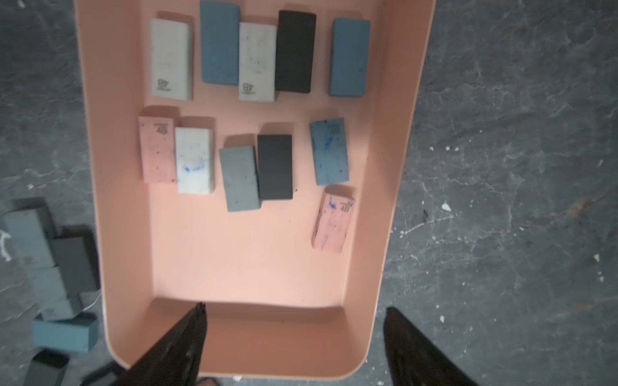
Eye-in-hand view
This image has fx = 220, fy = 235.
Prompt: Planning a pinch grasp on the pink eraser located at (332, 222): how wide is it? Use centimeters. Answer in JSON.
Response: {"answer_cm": 2.7}

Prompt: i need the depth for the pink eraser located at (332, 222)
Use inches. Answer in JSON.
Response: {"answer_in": 6.7}

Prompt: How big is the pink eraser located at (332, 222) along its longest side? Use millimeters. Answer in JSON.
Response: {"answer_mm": 45}

